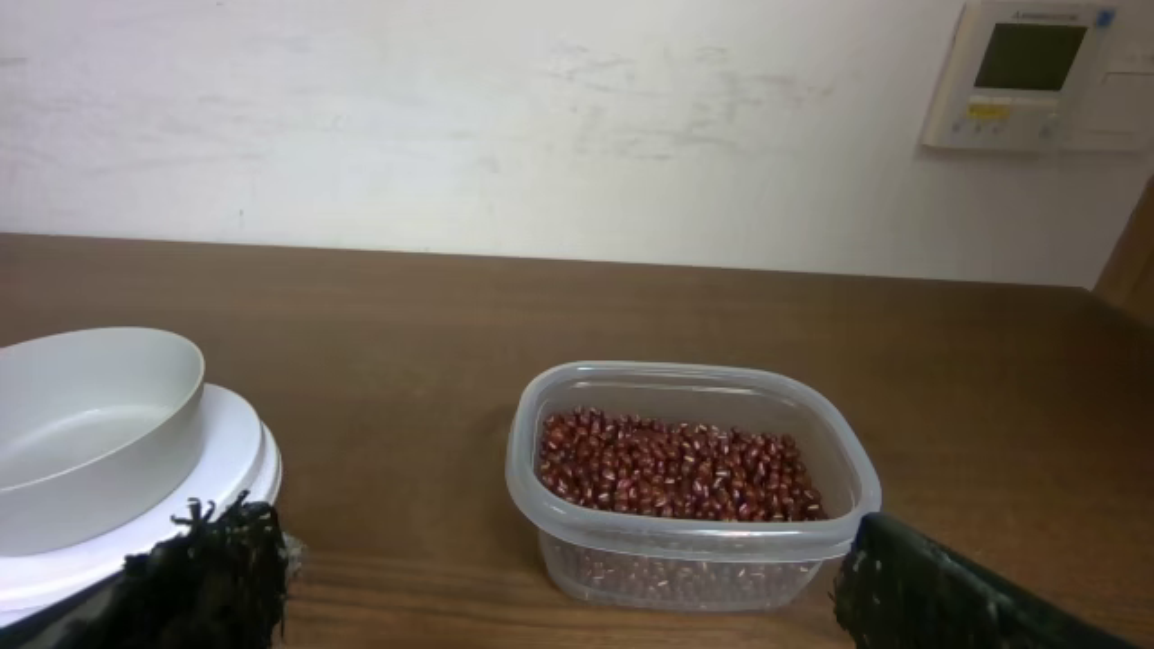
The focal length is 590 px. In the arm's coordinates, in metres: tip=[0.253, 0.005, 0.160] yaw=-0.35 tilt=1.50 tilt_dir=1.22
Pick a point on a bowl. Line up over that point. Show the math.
Bowl: pixel (101, 386)
Going straight down, the gripper lands: below the picture
Offset right in the picture ~ -0.246 m
Offset up in the picture ~ 0.182 m
Picture right, in the arm's axes = (cos(yaw), sin(yaw)) = (cos(-0.35), sin(-0.35)) = (0.939, -0.343)
Picture up, in the arm's axes = (-sin(yaw), cos(yaw)) = (0.343, 0.939)
Move = offset right * picture right + offset up * picture up = -0.246 * (0.939, -0.343) + 0.182 * (0.343, 0.939) = (-0.169, 0.255) m
Target = tip + move = (0.253, 0.005) + (-0.169, 0.255) = (0.084, 0.260) m
Length of the move = sqrt((-0.169)**2 + 0.255**2) = 0.306 m
Lined up already (within 0.02 m)? 0.306 >= 0.02, so no
